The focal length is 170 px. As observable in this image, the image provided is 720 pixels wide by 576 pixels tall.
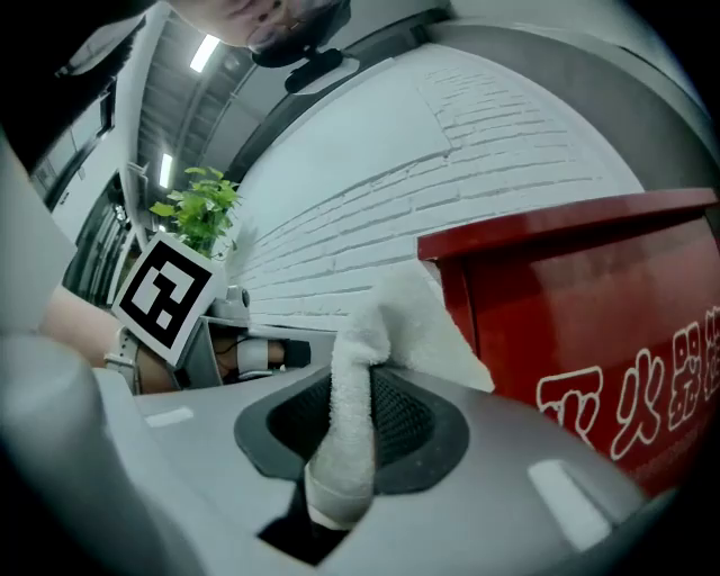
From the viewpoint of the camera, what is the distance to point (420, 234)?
1.238 feet

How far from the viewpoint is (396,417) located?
0.08 meters

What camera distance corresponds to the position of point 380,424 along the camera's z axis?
0.09 meters

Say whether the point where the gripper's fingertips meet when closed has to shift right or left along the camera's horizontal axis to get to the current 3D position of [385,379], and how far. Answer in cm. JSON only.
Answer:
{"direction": "right", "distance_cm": 2.1}

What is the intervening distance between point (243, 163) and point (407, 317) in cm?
354.1

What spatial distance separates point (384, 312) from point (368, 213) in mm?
439

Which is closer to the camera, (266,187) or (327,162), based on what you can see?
(327,162)

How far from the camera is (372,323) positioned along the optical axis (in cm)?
10.9

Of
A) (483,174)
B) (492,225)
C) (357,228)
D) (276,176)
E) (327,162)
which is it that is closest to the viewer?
(492,225)

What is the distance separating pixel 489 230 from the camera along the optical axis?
89mm

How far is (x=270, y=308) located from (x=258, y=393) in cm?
66.5

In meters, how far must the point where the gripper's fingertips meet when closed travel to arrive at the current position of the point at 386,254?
0.34

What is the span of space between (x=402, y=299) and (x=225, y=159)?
339.4cm

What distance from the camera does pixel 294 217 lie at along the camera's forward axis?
2.412 ft

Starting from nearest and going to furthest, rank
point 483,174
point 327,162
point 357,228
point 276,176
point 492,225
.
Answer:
point 492,225 < point 483,174 < point 357,228 < point 327,162 < point 276,176

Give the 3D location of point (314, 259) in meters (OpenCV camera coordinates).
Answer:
(-0.158, -0.087, 0.565)

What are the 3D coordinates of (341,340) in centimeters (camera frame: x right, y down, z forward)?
(-1.3, 3.6, 10.7)

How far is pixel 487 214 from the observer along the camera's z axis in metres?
0.30

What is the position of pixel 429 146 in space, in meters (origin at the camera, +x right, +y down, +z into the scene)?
(0.212, -0.430, 0.426)

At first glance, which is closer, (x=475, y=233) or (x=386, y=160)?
(x=475, y=233)

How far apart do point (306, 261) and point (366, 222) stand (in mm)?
254

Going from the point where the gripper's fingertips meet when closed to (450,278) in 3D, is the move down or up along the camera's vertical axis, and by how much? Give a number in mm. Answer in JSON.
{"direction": "up", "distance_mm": 58}

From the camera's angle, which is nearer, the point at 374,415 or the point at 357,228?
the point at 374,415

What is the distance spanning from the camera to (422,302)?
0.377 ft

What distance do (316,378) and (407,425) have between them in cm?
5.4

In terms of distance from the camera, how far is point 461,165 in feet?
1.17

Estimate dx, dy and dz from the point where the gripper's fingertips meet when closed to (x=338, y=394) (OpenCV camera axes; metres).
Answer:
(-0.007, 0.014, -0.012)
